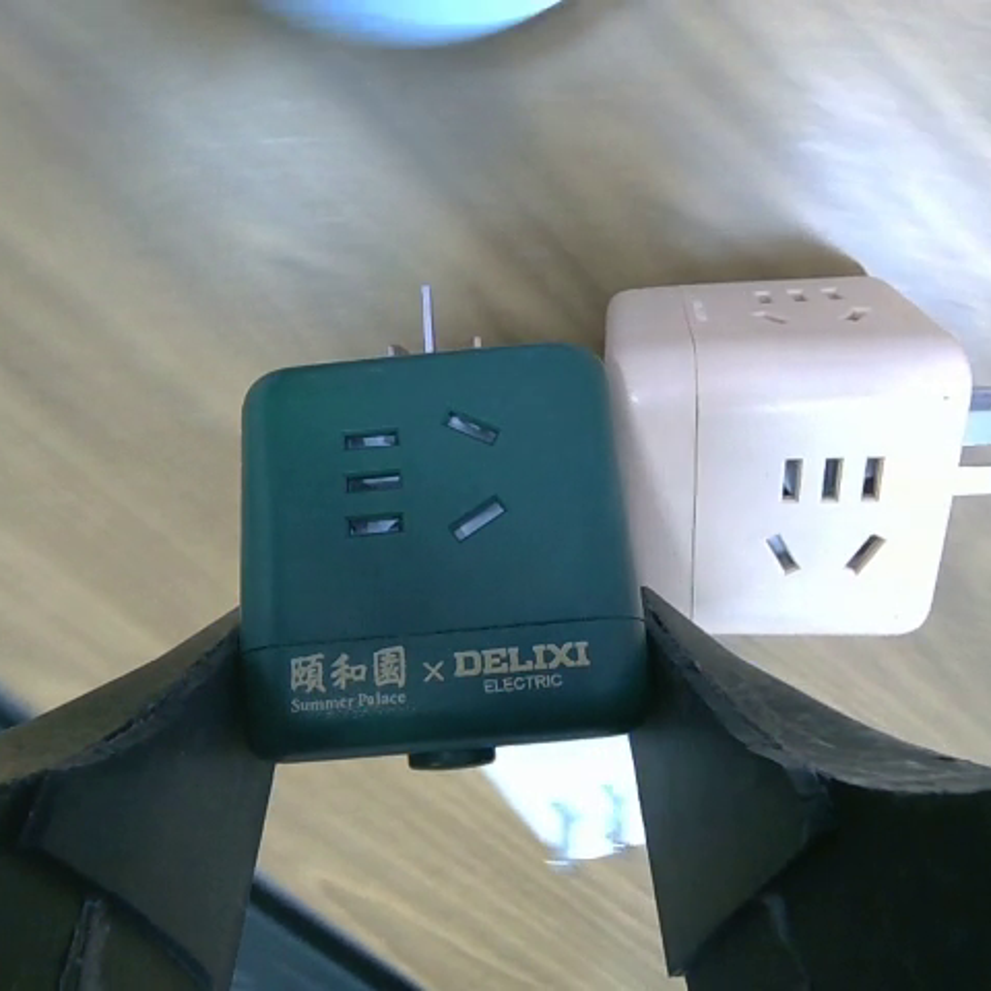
Turn this photo 90° to the right: does the cream cube adapter at x=795, y=418 end up below or above the dark green cube adapter at x=442, y=599?
below

If the image were rotated 180 degrees, which side of the cream cube adapter at x=795, y=418 would the dark green cube adapter at x=442, y=599 be on, left or right?
right

Suppose the wrist-camera picture is spun 180 degrees. Of the cream cube adapter at x=795, y=418 or the dark green cube adapter at x=442, y=599, which ends up closer to the image's bottom?
the cream cube adapter

Reading the image from its top edge downward, does the dark green cube adapter at x=442, y=599 come after the cream cube adapter at x=795, y=418?
yes

